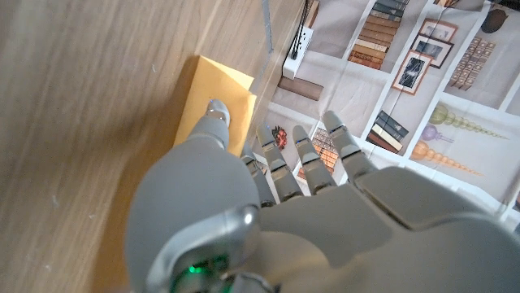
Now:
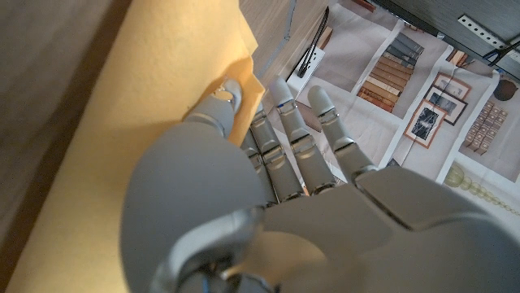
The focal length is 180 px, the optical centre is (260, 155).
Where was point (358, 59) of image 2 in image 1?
[347, 23]
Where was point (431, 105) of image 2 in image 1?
[417, 54]
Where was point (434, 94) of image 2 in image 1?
[420, 43]
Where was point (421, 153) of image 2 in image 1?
[408, 100]
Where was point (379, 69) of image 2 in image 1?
[367, 30]
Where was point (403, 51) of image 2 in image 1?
[389, 5]
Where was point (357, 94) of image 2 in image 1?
[348, 59]
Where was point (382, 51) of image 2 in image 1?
[369, 11]
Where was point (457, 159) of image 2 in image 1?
[442, 98]
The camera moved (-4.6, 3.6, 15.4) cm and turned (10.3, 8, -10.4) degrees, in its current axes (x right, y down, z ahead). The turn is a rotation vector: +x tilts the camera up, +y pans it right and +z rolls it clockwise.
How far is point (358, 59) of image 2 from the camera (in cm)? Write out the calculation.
Match in image 1: (347, 23)
Lens distortion: small, but non-square pixels can throw off triangulation
Depth by eye ≈ 57.8 cm
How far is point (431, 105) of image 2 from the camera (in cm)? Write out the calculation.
Match in image 1: (417, 54)
Lens distortion: small, but non-square pixels can throw off triangulation
Depth by eye ≈ 52.1 cm
